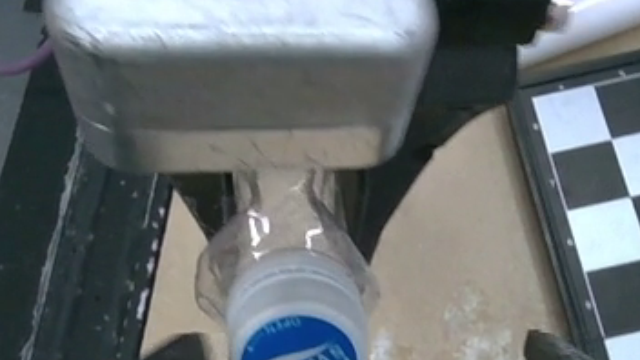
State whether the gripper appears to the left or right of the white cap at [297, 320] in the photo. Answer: Right.
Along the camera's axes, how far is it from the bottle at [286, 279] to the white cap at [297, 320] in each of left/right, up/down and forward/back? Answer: 0.1in right / 0.3in down / 0.3in back.
